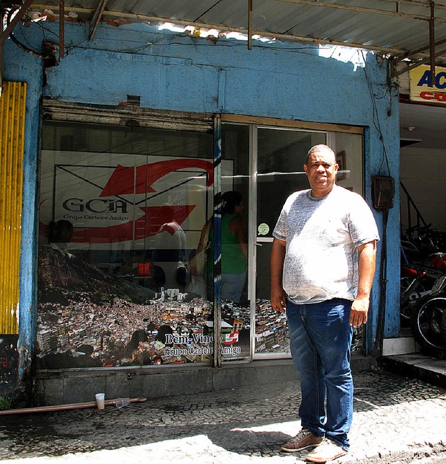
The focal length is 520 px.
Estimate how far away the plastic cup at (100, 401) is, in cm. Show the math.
Opposite edges: (99, 393), (100, 410)
Actual span ≈ 15.5 cm
Span in pixels = √((100 - 99)² + (410 - 393)²) = 17 px
Distance = focal length · actual span / span in pixels = 520 · 15.5 / 17 = 474.1 cm
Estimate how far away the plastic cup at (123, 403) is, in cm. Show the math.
Opposite edges: (114, 403), (130, 403)
Actual span ≈ 14.4 cm
Span in pixels = 130 - 114 = 16 px
Distance = focal length · actual span / span in pixels = 520 · 14.4 / 16 = 468.0 cm
